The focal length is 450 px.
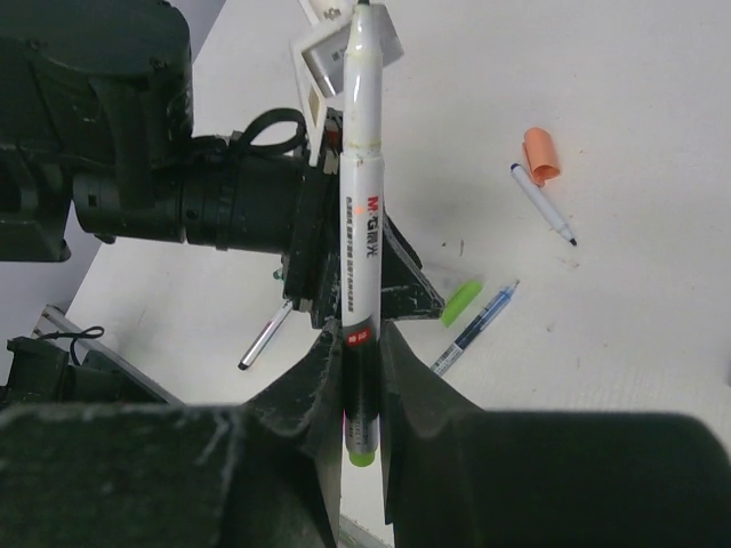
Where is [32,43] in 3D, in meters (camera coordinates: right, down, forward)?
(-0.111, -0.077, 0.146)

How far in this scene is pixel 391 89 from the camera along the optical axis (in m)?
0.48

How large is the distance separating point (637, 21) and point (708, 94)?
9.4cm

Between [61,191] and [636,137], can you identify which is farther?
[636,137]

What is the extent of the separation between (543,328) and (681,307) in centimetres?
8.3

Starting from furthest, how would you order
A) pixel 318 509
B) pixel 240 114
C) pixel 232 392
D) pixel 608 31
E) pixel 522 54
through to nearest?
pixel 240 114 > pixel 232 392 > pixel 522 54 > pixel 608 31 > pixel 318 509

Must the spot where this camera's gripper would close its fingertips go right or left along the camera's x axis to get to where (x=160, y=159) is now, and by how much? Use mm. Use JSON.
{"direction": "left", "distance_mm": 88}

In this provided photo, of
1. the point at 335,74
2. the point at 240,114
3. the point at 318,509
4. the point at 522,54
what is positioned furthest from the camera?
the point at 240,114

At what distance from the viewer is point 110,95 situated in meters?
0.16

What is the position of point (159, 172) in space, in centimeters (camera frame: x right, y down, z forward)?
(-9.8, -4.9, 20.9)

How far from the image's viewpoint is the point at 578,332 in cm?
30.1

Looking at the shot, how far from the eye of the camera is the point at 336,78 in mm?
189

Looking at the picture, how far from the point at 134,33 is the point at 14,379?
42.6 centimetres

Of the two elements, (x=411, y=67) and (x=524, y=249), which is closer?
(x=524, y=249)

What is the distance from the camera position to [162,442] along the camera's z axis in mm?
32

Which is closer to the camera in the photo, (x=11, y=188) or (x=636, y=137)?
(x=11, y=188)

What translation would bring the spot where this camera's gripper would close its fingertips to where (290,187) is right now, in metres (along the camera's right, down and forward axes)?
(-0.038, -0.063, 0.077)

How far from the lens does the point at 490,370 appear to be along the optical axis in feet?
1.06

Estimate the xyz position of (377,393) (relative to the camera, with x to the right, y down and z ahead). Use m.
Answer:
(0.003, 0.033, 0.128)

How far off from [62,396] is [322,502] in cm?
52.6

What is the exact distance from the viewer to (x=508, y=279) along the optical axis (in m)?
0.34

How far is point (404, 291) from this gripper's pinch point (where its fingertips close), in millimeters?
116

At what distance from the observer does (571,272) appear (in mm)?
316

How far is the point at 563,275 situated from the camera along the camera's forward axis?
0.32m

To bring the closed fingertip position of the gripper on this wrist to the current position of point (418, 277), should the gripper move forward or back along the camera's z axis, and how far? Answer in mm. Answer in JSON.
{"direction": "forward", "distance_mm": 110}

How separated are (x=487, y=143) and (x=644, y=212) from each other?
143mm

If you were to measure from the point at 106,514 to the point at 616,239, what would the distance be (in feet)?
1.12
